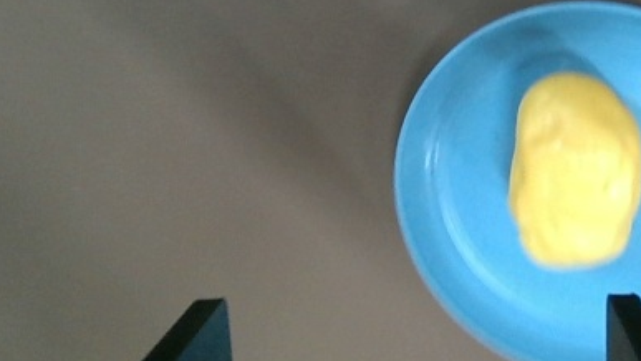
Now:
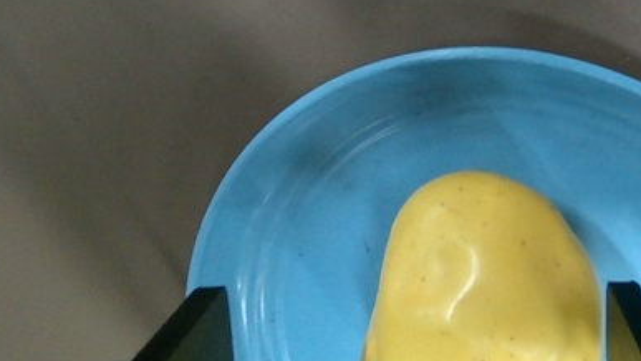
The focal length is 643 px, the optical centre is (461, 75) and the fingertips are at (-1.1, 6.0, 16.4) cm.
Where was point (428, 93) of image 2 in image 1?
[525, 36]
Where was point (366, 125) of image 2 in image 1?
[490, 60]
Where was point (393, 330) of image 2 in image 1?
[529, 158]
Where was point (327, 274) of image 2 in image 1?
[473, 154]
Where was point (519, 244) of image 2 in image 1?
[591, 106]
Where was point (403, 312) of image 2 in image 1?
[534, 146]
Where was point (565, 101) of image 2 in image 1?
[607, 29]
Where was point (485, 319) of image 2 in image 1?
[578, 144]
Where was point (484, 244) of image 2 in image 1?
[572, 108]
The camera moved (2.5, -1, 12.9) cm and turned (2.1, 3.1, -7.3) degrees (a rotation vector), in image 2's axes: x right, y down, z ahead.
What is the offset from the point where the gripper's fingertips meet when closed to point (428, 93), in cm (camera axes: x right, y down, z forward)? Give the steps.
In image 1: (525, 36)
Lens distortion: small
With the camera's turn undone = (525, 36) rotated by (-2.1, -3.1, 7.3) degrees = (493, 66)
Shift in x = 493 - 428 = 65 px
Pixels from centre = 493 - 461 = 32 px
Depth = (focal length * move right - pixels from centre * move ahead) / shift = (643 * 2.5 - 32 * 12.9) / 65 = (1607.5 - 412.8) / 65 = 1194.7 / 65 = 18.4 cm
Right of the camera = (x - centre x) * depth / focal length = (428 - 461) * 18.4 / 643 = -0.9 cm
Down from the camera = (y - centre y) * depth / focal length = (93 - 75) * 18.4 / 643 = 0.5 cm
Offset = (right, down, depth) - fingertips = (-0.9, 0.5, 18.4) - (-1.1, 6.0, 16.4) = (0.2, -5.5, 2.0) cm
Between the fingers? no
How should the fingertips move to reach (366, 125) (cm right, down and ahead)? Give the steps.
In image 1: (490, 60)
Lens distortion: small
With the camera's turn undone = (490, 60) rotated by (-2.1, -3.1, 7.3) degrees = (455, 85)
Shift in x = 455 - 366 = 89 px
Pixels from centre = 455 - 461 = -6 px
Depth = (focal length * move right - pixels from centre * move ahead) / shift = (643 * 2.5 - (-6) * 12.9) / 89 = (1607.5 - (-77.4)) / 89 = 1684.9 / 89 = 18.9 cm
Right of the camera = (x - centre x) * depth / focal length = (366 - 461) * 18.9 / 643 = -2.8 cm
Down from the camera = (y - centre y) * depth / focal length = (125 - 75) * 18.9 / 643 = 1.5 cm
Offset = (right, down, depth) - fingertips = (-2.8, 1.5, 18.9) - (-1.1, 6.0, 16.4) = (-1.7, -4.5, 2.5) cm
Between the fingers? no
